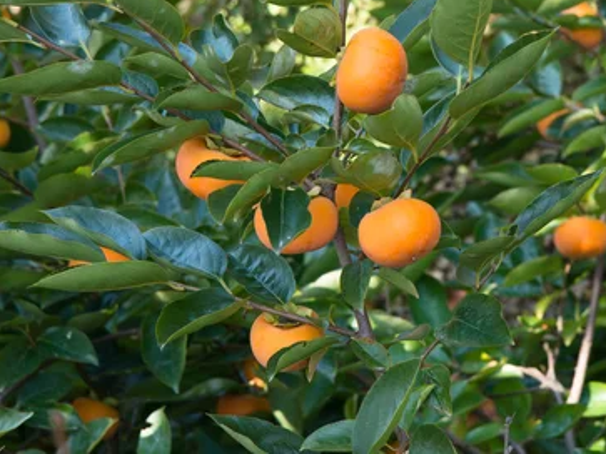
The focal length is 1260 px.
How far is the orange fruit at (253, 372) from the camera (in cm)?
144.2
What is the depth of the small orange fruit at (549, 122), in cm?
165.8
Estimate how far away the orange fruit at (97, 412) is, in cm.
137.6
